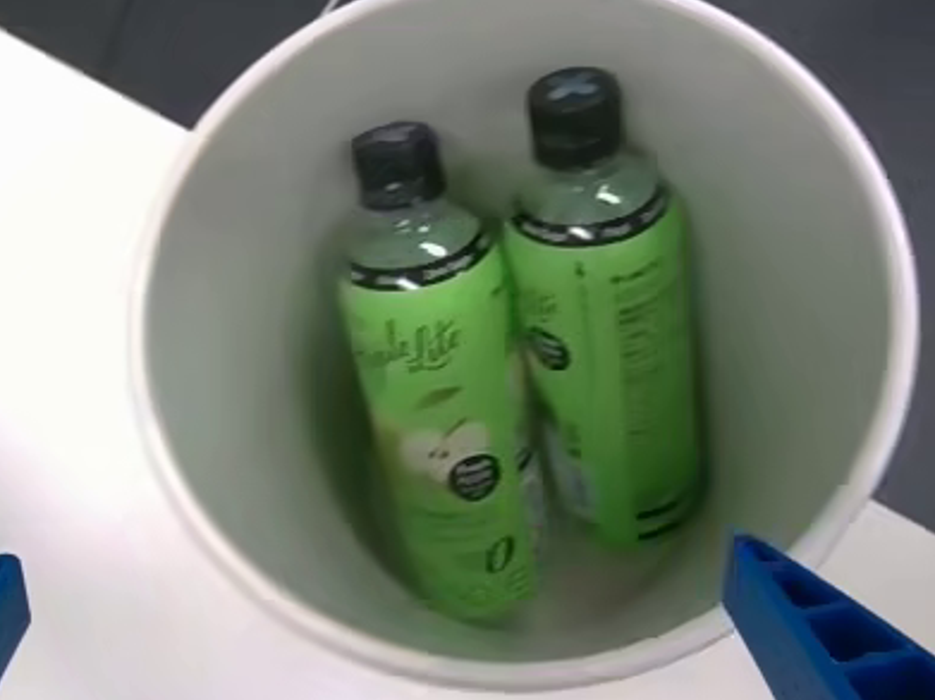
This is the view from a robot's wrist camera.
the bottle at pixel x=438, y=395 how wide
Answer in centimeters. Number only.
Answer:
6.2
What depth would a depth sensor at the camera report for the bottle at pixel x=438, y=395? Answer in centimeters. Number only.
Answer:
34.0
